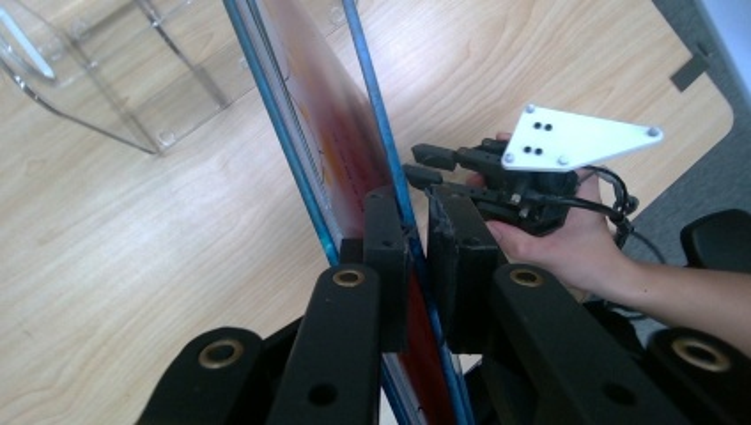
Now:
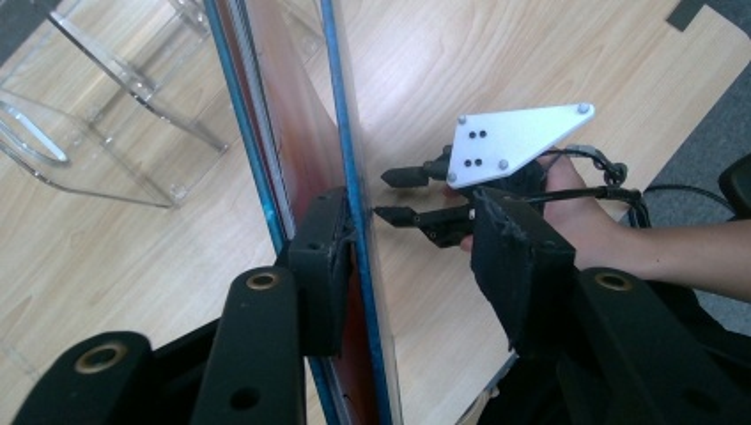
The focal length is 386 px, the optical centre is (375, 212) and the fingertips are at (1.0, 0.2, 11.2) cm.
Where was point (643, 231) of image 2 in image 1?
[637, 261]
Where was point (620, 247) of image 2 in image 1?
[617, 270]
